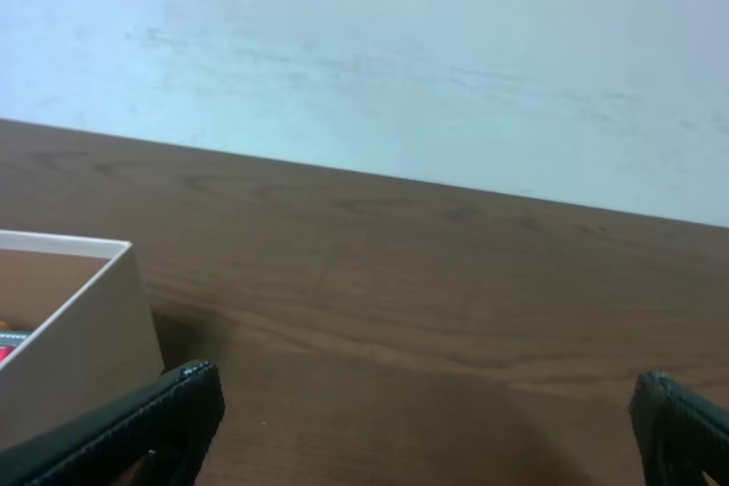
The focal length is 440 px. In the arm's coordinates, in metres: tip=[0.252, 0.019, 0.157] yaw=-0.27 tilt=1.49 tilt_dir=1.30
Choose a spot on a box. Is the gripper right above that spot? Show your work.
Box: at (92, 294)
Spot straight below the gripper: below the picture
Gap right in the picture: about -0.159 m
Gap up in the picture: about 0.105 m
Picture right, in the arm's axes = (cos(yaw), sin(yaw)) = (cos(-0.27), sin(-0.27)) = (0.964, -0.267)
Picture up, in the arm's axes = (-sin(yaw), cos(yaw)) = (0.267, 0.964)
Move = gap right * picture right + gap up * picture up = -0.159 * (0.964, -0.267) + 0.105 * (0.267, 0.964) = (-0.125, 0.144) m
Target = tip + move = (0.252, 0.019) + (-0.125, 0.144) = (0.127, 0.163) m
Distance to move = sqrt((-0.125)^2 + 0.144^2) = 0.191 m
Lined up (within 0.02 m)? 0.191 >= 0.02, so no
